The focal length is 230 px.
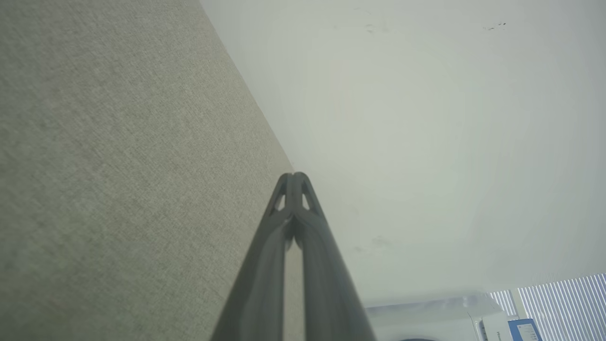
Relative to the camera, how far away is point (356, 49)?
0.526 m

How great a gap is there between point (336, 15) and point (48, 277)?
56.9 centimetres

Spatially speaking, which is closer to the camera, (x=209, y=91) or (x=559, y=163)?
(x=209, y=91)

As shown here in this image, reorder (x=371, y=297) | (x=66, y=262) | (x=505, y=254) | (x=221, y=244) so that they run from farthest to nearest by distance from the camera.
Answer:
(x=371, y=297)
(x=505, y=254)
(x=221, y=244)
(x=66, y=262)

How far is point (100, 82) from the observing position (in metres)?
0.158

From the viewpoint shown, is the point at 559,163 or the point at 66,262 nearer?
the point at 66,262

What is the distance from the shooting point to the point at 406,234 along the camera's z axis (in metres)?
0.848

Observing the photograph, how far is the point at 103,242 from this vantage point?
133 millimetres

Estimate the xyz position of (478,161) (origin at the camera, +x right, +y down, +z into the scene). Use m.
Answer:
(0.513, 0.001, 0.664)

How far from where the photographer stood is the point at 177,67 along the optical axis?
23.9 cm

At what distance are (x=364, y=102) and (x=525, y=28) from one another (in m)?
0.369

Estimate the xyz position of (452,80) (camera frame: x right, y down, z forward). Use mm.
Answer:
(361, -193, 550)

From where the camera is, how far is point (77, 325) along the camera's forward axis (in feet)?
0.371

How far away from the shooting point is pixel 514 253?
816 millimetres

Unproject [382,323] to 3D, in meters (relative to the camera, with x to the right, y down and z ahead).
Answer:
(0.364, 0.730, 1.021)

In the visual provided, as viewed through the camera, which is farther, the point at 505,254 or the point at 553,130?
the point at 505,254

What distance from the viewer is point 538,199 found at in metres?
0.713

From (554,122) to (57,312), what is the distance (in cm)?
93.7

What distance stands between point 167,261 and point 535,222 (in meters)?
1.061

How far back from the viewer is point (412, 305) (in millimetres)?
1038

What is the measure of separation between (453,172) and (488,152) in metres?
0.105

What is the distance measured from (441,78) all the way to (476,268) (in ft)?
2.732

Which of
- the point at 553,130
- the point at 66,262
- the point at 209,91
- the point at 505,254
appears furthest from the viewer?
the point at 505,254
